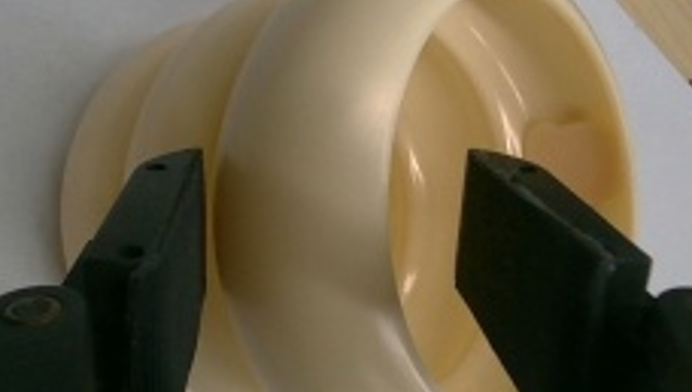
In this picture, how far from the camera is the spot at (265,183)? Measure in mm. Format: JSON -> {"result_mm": 93}
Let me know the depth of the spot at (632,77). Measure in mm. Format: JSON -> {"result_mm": 379}
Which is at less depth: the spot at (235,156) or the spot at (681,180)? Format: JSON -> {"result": "spot at (235,156)"}
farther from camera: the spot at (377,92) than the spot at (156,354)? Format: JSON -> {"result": true}
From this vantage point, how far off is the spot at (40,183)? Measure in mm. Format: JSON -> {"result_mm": 154}
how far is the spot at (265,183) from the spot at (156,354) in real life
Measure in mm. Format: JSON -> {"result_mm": 30}
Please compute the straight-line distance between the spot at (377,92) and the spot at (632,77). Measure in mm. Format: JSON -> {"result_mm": 326}
